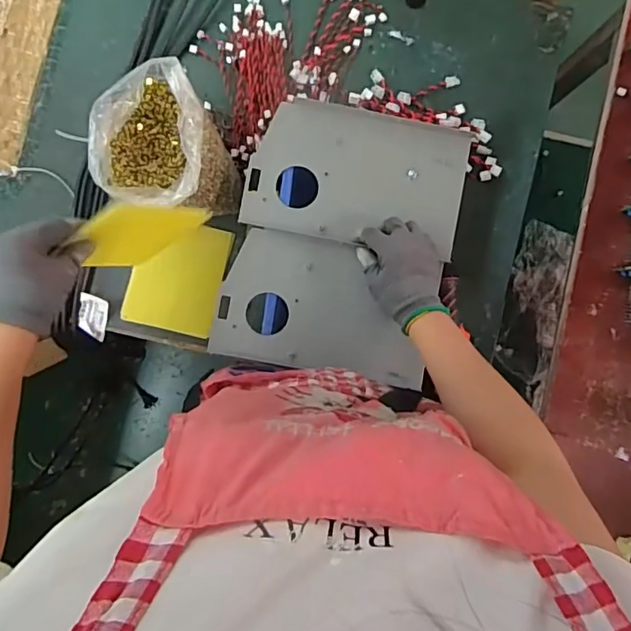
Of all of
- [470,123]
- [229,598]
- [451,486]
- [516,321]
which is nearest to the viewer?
[229,598]

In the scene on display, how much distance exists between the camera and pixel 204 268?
748 millimetres

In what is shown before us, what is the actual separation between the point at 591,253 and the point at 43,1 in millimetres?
839

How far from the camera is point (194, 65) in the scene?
2.470 feet

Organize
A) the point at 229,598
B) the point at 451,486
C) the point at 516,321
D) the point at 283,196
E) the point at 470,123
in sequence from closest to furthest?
the point at 229,598 < the point at 451,486 < the point at 283,196 < the point at 470,123 < the point at 516,321

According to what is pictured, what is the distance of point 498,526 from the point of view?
29.1cm

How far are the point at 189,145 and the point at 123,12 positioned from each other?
0.925ft

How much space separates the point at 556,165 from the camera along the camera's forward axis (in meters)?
1.15

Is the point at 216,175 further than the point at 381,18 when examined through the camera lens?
No

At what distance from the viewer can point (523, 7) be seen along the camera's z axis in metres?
0.78

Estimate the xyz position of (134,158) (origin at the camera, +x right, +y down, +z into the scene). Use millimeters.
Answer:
(-226, -196, 657)

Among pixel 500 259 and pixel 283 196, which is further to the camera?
pixel 500 259

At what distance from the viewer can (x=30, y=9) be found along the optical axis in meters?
0.75

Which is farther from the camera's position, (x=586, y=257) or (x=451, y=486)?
(x=586, y=257)

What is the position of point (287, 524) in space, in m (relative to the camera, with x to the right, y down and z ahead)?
(-0.015, 0.110, 0.279)

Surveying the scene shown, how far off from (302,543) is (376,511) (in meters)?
0.04

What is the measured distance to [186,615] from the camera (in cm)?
23.3

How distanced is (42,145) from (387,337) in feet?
1.81

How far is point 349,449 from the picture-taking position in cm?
33.0

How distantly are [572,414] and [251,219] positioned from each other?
493mm

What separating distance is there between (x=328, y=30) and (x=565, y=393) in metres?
0.60

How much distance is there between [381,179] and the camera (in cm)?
67.6

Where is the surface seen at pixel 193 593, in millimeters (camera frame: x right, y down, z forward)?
(-56, 128, 242)
